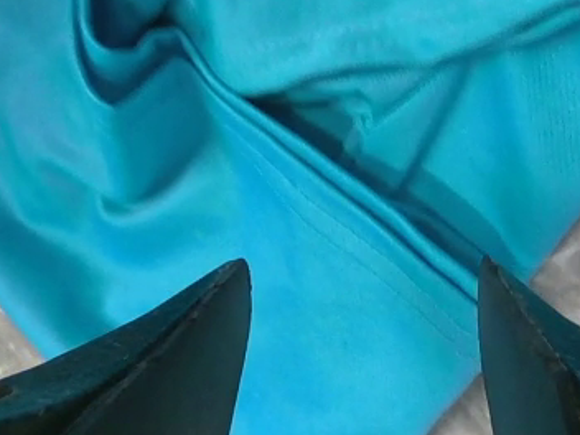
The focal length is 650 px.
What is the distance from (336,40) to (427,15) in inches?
1.09

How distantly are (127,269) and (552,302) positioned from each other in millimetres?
172

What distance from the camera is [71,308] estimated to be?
29.5cm

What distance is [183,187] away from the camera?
0.823 feet

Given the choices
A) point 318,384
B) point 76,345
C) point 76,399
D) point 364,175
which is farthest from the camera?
point 76,345

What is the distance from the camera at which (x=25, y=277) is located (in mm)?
302

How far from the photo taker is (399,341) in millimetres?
204

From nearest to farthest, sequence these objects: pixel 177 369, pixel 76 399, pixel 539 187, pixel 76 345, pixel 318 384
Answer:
pixel 76 399
pixel 177 369
pixel 539 187
pixel 318 384
pixel 76 345

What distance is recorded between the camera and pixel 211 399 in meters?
0.119

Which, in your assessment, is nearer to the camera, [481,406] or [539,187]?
[539,187]

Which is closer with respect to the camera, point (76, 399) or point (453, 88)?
point (76, 399)

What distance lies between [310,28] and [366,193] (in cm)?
5.2

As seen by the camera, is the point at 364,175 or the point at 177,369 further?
the point at 364,175

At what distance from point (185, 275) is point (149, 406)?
174 millimetres

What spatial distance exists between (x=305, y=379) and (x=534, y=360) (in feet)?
0.504

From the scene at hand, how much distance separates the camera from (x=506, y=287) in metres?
0.118

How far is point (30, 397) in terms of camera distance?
78mm

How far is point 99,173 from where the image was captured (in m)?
0.259

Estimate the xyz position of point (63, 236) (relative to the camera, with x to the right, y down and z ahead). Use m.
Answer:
(-0.098, 0.008, 0.301)

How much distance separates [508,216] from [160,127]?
0.396ft

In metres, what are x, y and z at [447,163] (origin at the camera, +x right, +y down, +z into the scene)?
(0.049, -0.017, 0.197)

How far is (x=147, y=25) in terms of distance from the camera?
0.221m

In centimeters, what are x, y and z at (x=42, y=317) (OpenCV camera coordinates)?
(-10.5, 4.2, 29.6)
